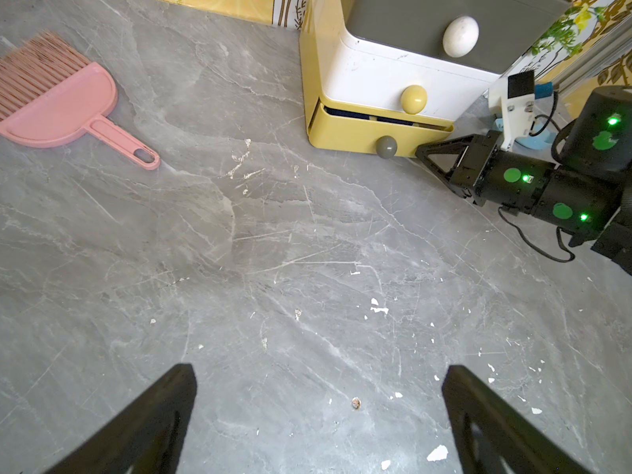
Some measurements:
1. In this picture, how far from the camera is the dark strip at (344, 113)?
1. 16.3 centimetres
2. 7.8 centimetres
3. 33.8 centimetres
3.
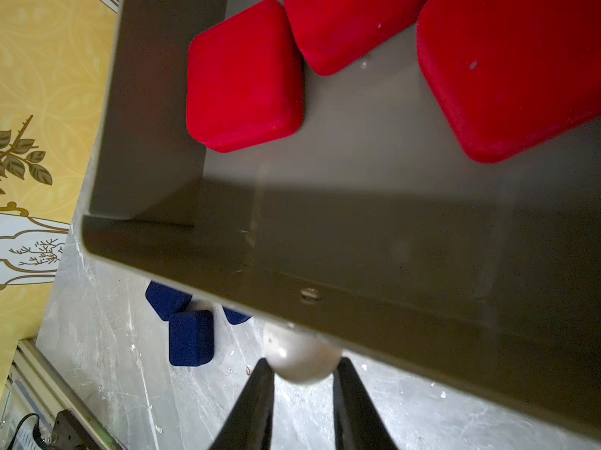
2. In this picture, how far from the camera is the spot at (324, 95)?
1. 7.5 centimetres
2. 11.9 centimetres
2.
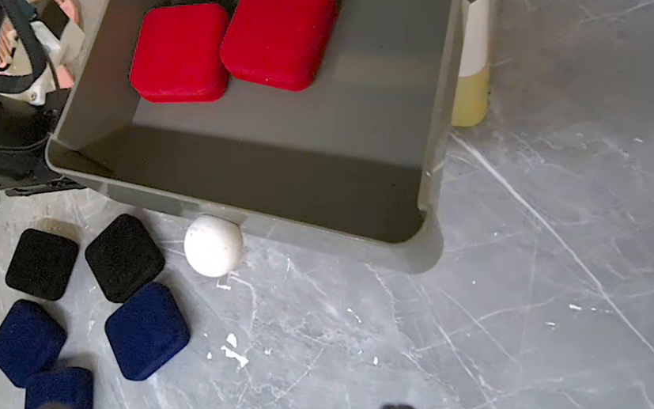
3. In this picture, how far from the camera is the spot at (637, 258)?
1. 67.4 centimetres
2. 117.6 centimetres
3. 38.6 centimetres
3.
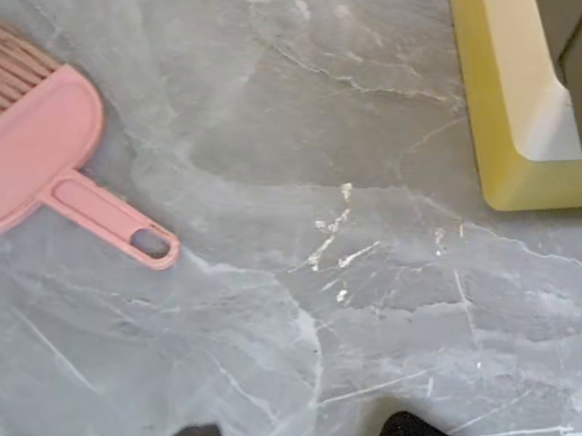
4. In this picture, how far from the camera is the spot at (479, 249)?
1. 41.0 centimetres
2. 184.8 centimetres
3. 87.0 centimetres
1.
